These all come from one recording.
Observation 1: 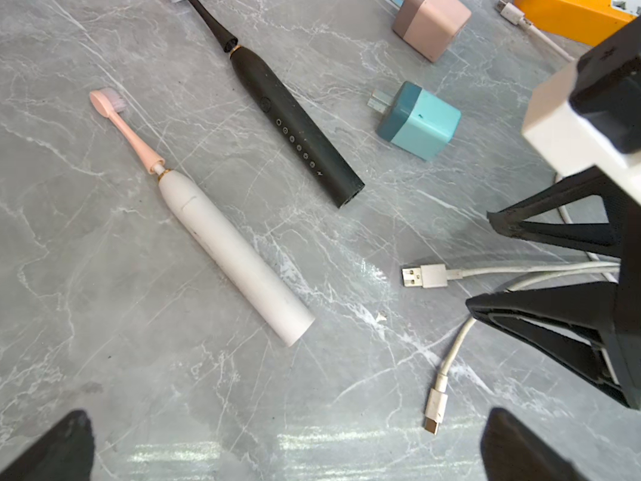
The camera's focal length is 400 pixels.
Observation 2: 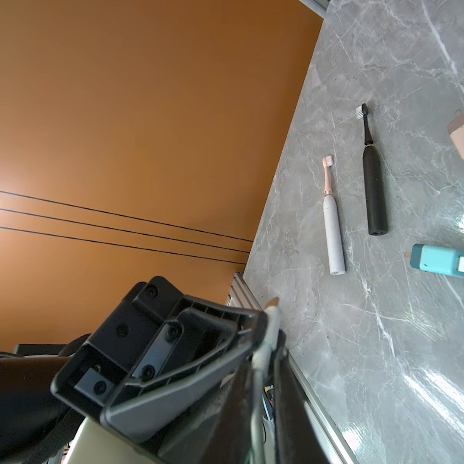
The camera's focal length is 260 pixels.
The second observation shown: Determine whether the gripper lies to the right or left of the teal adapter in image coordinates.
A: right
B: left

B

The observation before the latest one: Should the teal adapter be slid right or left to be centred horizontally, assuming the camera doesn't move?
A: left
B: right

A

